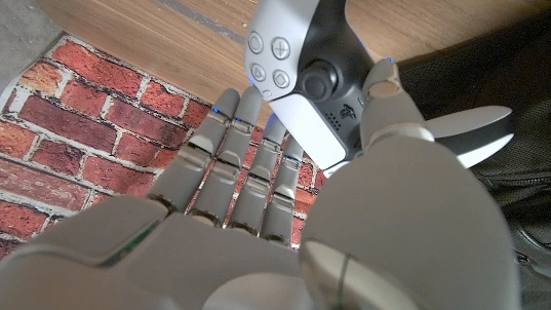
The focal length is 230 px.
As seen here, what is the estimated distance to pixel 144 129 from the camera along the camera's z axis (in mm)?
554

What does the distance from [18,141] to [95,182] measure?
15.4 centimetres

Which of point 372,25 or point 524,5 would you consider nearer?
point 524,5

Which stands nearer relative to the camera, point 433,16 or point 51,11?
point 433,16

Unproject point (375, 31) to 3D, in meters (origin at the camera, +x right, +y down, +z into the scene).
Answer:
(0.105, -0.119, 0.253)

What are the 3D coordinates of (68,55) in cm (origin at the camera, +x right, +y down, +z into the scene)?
(-45.9, -20.1, 51.2)

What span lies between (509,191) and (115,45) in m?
0.656

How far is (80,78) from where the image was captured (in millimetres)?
526

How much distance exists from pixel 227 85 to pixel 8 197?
0.498m

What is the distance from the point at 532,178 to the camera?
0.177m

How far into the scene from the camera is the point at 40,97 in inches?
19.12

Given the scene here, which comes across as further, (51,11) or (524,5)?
(51,11)

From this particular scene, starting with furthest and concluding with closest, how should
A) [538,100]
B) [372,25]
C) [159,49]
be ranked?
[159,49]
[372,25]
[538,100]

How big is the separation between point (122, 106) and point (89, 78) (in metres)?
0.091

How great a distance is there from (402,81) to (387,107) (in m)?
0.230

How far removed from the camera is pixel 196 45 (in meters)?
0.388

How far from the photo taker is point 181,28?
36.3 centimetres

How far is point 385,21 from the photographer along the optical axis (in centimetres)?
24.1

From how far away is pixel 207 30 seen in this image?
1.132 feet

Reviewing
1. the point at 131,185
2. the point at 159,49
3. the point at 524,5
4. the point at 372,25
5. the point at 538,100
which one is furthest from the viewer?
the point at 131,185

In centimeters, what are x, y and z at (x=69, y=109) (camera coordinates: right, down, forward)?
(-46.2, -9.3, 50.9)

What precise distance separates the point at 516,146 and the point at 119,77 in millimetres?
679

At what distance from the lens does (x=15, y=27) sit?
43.5 cm
